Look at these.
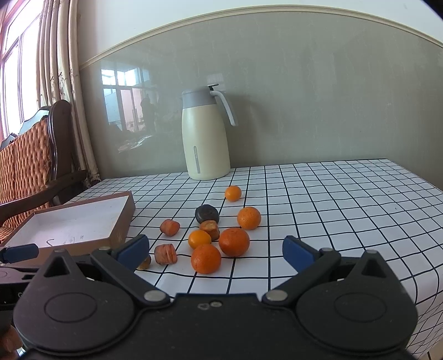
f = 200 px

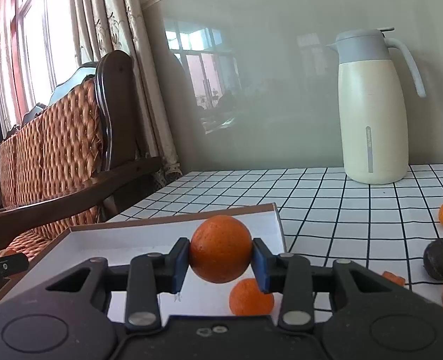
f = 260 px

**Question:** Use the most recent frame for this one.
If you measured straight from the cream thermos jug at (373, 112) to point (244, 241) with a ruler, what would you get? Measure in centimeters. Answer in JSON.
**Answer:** {"answer_cm": 38}

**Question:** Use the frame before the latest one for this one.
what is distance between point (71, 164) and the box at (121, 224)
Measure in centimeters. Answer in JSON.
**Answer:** {"answer_cm": 65}

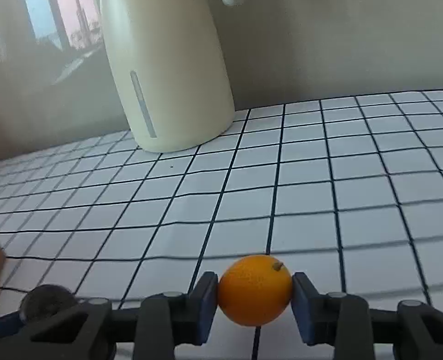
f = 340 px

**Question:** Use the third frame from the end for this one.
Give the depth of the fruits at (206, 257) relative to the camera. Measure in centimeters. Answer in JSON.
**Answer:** {"answer_cm": 25}

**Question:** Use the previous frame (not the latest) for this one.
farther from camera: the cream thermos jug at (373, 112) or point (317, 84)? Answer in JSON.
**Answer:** {"answer": "point (317, 84)"}

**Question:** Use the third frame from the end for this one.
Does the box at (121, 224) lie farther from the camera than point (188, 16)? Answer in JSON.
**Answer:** {"answer": false}

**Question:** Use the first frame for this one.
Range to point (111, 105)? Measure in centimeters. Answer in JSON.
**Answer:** {"answer_cm": 73}

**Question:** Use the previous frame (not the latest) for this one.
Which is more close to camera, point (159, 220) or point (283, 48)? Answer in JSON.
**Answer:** {"answer": "point (159, 220)"}

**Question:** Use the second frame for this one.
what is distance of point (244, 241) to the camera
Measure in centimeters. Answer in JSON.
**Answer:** {"answer_cm": 12}

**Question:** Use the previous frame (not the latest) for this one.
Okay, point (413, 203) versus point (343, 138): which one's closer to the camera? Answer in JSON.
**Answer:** {"answer": "point (413, 203)"}

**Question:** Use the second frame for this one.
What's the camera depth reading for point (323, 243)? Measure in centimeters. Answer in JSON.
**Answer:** {"answer_cm": 30}

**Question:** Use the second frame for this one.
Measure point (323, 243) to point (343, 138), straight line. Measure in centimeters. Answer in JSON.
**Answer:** {"answer_cm": 24}

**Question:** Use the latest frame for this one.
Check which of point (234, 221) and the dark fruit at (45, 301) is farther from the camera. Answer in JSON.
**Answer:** {"answer": "point (234, 221)"}

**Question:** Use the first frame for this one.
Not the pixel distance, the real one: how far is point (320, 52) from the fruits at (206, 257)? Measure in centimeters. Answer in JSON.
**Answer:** {"answer_cm": 71}

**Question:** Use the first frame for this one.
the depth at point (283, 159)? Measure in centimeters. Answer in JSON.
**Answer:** {"answer_cm": 68}

